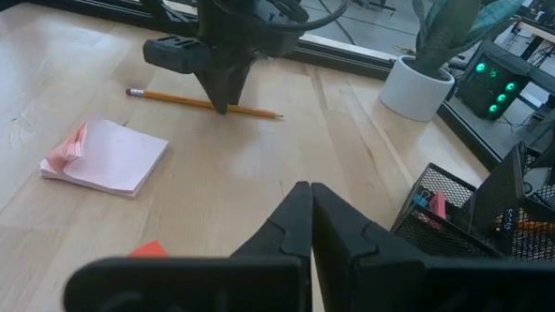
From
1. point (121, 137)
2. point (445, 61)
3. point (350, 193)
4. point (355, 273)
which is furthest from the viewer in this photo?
point (445, 61)

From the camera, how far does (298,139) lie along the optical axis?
37.4 cm

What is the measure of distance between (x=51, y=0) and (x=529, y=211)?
2.195 feet

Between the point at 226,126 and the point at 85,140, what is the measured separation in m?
0.14

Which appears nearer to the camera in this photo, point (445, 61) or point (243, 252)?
point (243, 252)

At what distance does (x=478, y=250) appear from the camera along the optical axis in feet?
0.77

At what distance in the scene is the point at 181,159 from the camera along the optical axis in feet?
0.97

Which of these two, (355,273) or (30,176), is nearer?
(355,273)

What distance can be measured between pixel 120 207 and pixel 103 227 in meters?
0.02

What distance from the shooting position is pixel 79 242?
209 mm

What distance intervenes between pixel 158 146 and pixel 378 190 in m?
0.23

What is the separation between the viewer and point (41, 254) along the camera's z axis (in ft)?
0.64

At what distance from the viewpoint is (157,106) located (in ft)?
1.16

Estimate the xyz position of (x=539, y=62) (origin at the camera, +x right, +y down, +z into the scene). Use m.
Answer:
(2.574, -0.920, 2.927)

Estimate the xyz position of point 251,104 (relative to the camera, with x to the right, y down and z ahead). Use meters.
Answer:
(-0.035, -0.069, 0.409)

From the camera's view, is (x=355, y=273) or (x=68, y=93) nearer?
(x=355, y=273)

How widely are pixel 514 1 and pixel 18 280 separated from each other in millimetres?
634

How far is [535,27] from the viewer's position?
2.79 metres

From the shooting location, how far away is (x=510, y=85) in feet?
9.03

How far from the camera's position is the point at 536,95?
9.610 ft

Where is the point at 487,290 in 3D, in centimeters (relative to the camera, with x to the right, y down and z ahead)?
(2.4, 1.5, 3.4)

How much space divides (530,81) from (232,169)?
11.215 ft

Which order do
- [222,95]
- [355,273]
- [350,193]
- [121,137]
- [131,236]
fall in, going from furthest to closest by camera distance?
[222,95] → [350,193] → [121,137] → [131,236] → [355,273]
